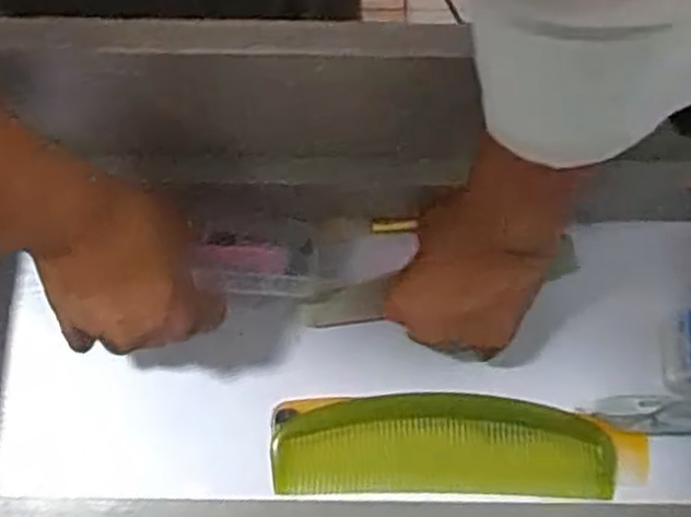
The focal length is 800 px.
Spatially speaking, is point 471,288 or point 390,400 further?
point 390,400

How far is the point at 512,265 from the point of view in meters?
0.415

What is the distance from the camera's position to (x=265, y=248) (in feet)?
1.535

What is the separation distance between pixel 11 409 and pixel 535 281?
0.313 m

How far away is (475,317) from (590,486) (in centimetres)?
12.9

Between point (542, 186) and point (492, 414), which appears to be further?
point (492, 414)

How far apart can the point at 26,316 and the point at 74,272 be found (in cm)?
13.0

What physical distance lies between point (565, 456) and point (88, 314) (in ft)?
0.911

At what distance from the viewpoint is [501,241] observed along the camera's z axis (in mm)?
418

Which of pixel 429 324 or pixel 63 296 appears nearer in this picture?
pixel 63 296

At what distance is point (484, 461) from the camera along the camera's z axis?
46.8 cm

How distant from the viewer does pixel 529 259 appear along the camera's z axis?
0.411m

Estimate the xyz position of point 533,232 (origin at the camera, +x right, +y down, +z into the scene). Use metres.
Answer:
(0.097, -0.014, 0.411)

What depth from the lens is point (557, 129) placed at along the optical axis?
0.981 ft

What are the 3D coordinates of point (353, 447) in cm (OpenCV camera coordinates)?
(0.5, 11.0, 46.7)

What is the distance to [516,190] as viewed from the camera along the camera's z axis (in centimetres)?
41.4

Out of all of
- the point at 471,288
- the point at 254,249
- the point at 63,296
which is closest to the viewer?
the point at 63,296

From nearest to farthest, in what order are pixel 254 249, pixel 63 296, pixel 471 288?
pixel 63 296
pixel 471 288
pixel 254 249

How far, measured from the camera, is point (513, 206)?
0.416 metres

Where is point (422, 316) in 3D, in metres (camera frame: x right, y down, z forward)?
(0.042, 0.031, 0.435)

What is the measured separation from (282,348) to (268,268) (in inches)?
2.12

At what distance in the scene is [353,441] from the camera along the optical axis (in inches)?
18.42

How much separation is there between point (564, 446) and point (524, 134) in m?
0.228
